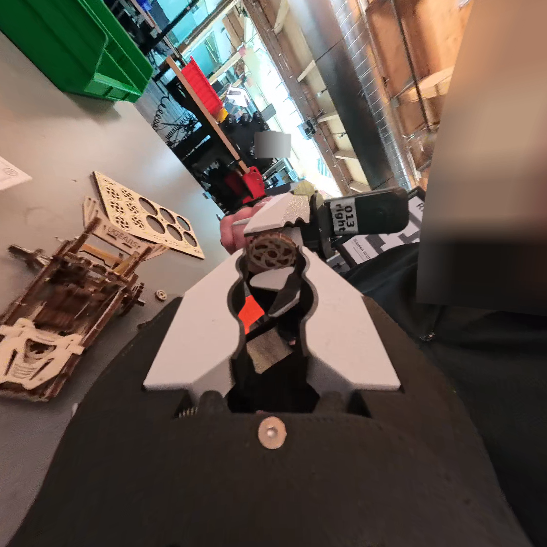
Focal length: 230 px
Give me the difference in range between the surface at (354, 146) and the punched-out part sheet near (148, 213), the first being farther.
Looks like 146.5 inches.
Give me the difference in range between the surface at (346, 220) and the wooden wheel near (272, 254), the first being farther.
Looks like 4.5 inches.
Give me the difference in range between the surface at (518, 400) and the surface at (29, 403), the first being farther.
Looks like 1.4 inches.
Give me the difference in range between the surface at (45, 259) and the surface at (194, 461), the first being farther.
Looks like 4.7 inches.
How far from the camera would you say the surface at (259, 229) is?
5.6 inches, roughly.
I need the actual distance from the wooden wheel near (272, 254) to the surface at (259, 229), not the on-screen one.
Around 0.7 inches, point to point.
